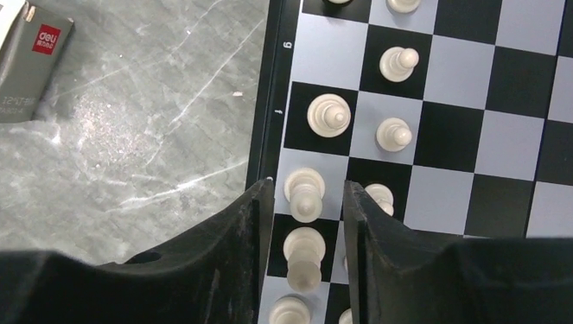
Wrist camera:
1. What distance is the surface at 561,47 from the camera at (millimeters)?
169 millimeters
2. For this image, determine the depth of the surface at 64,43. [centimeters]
19.0 centimeters
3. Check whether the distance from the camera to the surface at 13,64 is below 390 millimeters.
yes
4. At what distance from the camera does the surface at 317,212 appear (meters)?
0.179 meters
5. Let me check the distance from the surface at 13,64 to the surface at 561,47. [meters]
0.249 meters
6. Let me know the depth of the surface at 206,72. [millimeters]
191 millimeters
